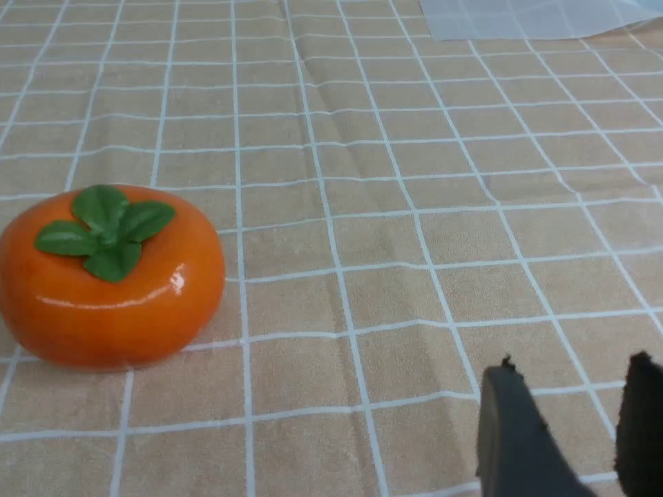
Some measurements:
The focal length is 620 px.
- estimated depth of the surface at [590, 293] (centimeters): 30
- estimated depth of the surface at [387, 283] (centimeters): 30
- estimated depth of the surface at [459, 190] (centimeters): 36
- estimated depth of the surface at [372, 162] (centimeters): 38
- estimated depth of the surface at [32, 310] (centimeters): 22
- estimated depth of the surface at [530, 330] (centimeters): 28
